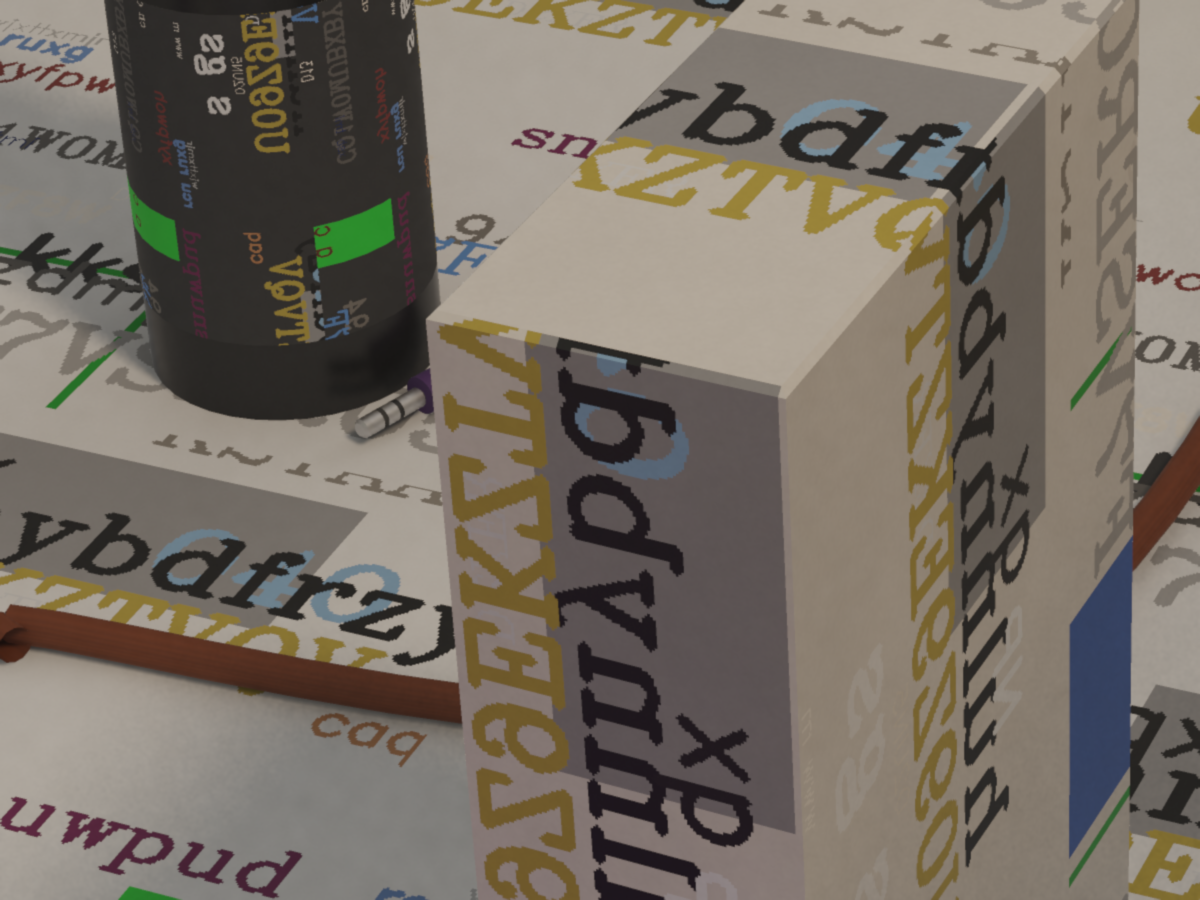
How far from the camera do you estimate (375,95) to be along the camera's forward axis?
720 millimetres

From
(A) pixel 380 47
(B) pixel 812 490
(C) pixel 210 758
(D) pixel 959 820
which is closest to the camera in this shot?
(B) pixel 812 490

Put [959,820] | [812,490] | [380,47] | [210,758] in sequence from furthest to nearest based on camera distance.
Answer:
[380,47] → [210,758] → [959,820] → [812,490]

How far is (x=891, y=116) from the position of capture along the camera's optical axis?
458 mm

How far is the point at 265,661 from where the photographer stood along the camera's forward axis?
26.56 inches

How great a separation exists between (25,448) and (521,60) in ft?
0.508

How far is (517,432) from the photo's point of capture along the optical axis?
43.2cm

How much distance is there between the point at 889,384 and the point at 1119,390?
7.4 cm

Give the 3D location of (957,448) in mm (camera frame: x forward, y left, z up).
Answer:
(460, -38, 0)

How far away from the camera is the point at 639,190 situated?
44.7 cm

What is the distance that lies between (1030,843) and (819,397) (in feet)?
0.349

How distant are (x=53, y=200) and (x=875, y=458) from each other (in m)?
0.399

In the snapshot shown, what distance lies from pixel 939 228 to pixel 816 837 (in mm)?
63

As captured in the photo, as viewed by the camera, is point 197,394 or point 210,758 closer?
point 210,758

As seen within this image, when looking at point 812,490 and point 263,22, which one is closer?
point 812,490

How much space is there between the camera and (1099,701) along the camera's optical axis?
1.716ft

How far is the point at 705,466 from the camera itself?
42.3cm

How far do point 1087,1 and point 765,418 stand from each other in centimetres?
8.5

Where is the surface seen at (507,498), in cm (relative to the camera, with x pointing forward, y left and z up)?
(43.7, 0.9, -0.5)

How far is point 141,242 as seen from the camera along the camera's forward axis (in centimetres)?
74.2

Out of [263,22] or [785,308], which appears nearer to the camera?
[785,308]

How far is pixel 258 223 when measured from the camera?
723mm

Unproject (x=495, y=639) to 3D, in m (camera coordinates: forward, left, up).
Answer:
(0.448, 0.011, -0.019)
